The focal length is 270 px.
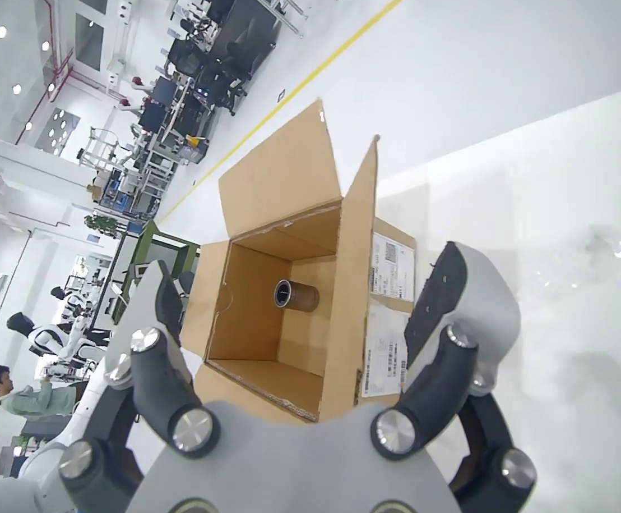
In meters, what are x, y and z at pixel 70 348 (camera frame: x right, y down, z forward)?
(-2.302, 0.884, 2.424)

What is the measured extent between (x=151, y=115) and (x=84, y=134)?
2.79 metres

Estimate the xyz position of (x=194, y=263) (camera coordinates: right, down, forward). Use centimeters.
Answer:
(-86.0, 5.1, 193.8)

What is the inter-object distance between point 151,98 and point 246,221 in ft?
15.49

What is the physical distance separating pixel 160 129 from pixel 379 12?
3.53 metres

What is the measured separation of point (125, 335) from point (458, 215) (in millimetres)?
391

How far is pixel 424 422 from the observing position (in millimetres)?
62

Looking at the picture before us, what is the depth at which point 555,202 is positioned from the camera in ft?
0.91

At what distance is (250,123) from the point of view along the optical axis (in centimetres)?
295.7

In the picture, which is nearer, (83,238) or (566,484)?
(566,484)

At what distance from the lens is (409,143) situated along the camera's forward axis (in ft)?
3.98

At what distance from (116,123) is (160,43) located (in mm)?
1902

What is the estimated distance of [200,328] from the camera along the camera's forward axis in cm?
51.8

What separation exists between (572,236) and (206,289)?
575 mm

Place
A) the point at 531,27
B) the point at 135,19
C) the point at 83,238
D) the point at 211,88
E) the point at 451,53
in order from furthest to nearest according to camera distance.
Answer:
the point at 83,238 → the point at 135,19 → the point at 211,88 → the point at 451,53 → the point at 531,27

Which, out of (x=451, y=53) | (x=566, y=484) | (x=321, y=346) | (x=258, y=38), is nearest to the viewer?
(x=566, y=484)

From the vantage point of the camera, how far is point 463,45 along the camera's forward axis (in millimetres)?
1125

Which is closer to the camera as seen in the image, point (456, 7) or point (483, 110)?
point (483, 110)

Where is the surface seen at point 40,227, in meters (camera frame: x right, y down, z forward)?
(-5.547, -0.577, 5.039)

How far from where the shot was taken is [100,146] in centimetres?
516.7

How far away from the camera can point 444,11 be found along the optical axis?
1269 mm

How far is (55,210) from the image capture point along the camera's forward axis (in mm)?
5155
